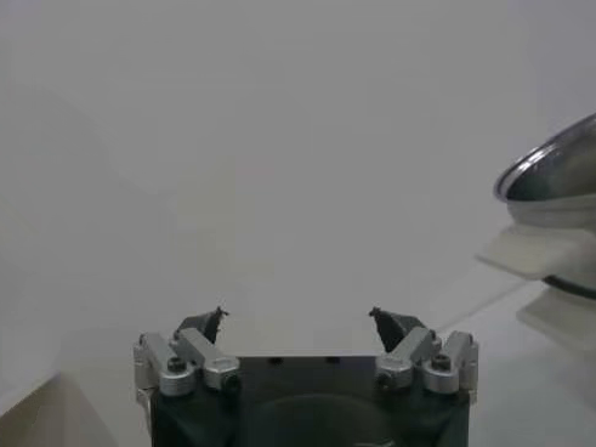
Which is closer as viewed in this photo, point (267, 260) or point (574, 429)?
point (574, 429)

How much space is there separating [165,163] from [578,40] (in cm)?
61.7

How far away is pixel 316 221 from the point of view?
602mm

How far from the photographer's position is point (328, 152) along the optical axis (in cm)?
59.1

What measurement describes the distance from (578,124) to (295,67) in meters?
0.351

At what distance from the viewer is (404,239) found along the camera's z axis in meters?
0.611

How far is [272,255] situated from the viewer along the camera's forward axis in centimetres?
60.5

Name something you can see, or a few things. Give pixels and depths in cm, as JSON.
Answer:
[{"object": "round shiny stainless-steel steamer", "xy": [566, 171], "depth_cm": 39.1}]

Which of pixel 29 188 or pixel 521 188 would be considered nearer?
pixel 521 188

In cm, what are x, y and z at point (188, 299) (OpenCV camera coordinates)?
(-16.9, 11.7, 60.8)

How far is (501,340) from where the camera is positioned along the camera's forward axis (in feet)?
1.801

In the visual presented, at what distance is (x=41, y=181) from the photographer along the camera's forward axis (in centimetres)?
58.1

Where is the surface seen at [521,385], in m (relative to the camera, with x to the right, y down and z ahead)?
(0.252, 0.183, 0.461)

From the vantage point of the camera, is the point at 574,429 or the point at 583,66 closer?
the point at 574,429

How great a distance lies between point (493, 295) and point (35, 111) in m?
0.745

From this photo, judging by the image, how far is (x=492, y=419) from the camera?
43.8 cm

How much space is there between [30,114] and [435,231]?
629 millimetres

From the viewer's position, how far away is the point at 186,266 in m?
0.602
